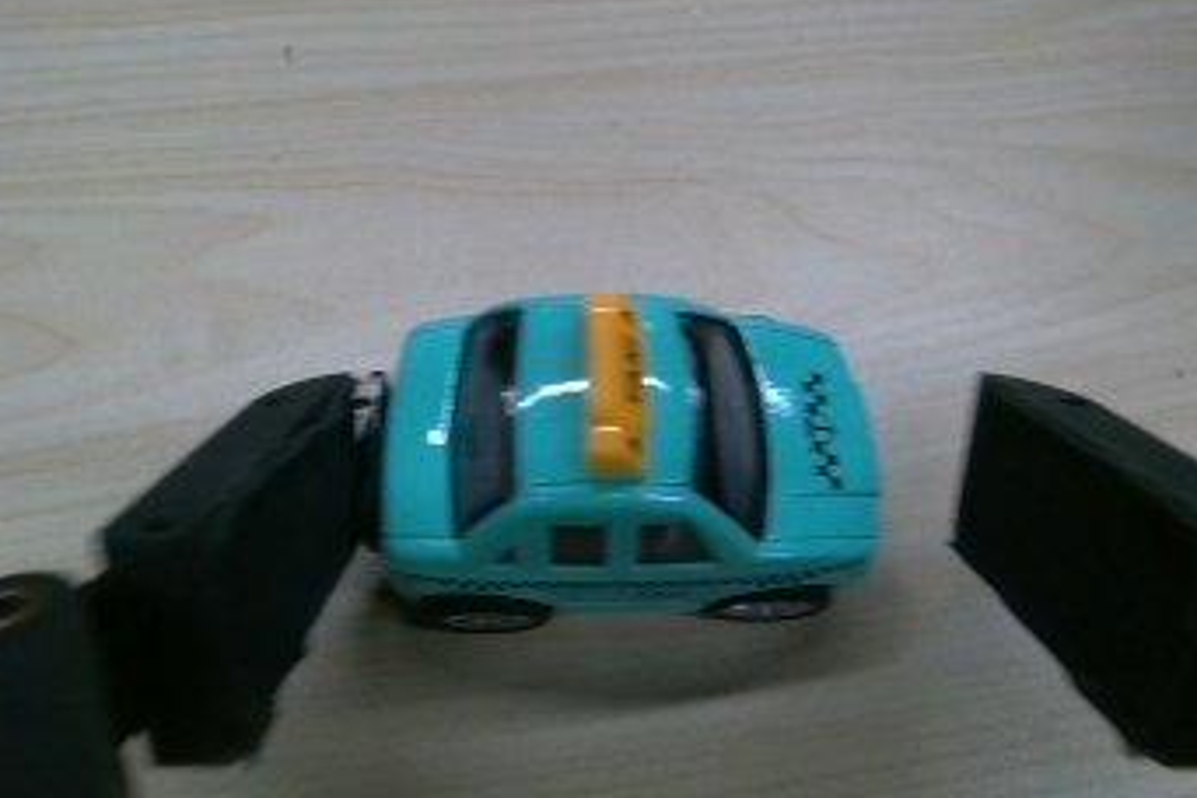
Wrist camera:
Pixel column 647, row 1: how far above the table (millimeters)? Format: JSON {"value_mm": 0}
